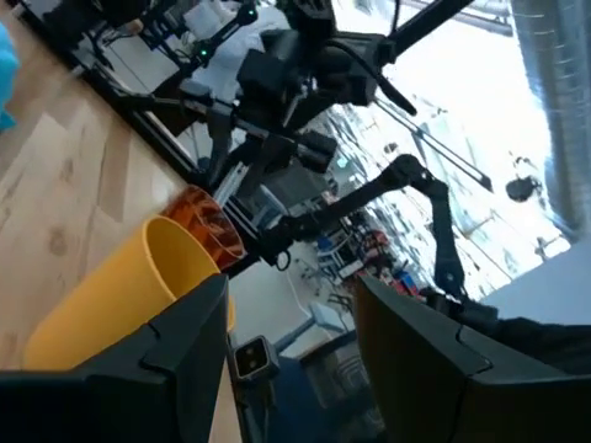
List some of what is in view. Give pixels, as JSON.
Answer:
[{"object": "amber cup", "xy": [206, 224]}]

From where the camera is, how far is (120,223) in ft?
1.525

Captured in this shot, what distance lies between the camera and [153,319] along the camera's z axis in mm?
76

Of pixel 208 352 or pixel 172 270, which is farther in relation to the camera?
pixel 172 270

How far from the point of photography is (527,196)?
4.184 meters

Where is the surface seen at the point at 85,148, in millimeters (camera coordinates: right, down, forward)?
(-273, -95, 496)

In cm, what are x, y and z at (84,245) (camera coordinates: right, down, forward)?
(-20.8, 2.4, 37.4)

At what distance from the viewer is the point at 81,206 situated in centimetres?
41.2

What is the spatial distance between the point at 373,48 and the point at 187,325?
485 millimetres

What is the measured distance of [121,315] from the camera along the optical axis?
8.45 inches

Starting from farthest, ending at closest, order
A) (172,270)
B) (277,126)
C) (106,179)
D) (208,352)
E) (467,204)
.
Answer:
1. (467,204)
2. (106,179)
3. (277,126)
4. (172,270)
5. (208,352)

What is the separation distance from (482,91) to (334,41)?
4030 mm

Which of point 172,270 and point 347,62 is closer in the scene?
point 172,270

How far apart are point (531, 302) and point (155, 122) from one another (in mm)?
3283

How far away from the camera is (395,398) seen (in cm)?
8.1

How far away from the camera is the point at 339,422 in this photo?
152.9 cm

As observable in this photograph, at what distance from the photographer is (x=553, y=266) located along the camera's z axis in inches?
129.29

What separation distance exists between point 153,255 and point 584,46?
3203mm
